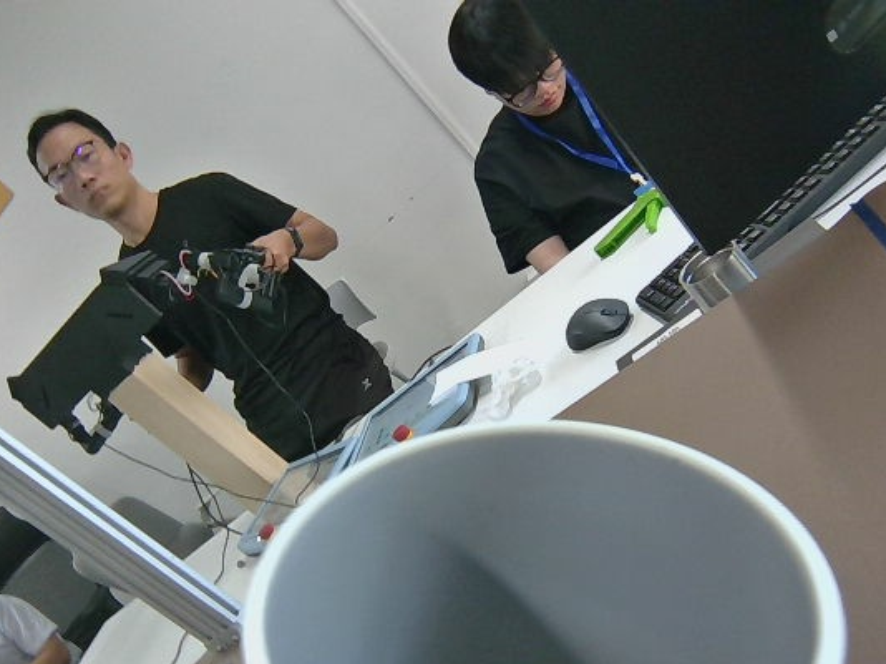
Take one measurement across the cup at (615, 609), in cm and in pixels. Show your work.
Actual span ≈ 8.0 cm
Edge pixels: (246, 609), (840, 609)
Apparent span = 840 − 246 = 594 px
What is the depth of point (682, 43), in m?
0.586
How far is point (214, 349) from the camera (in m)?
1.834
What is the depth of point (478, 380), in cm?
122.4
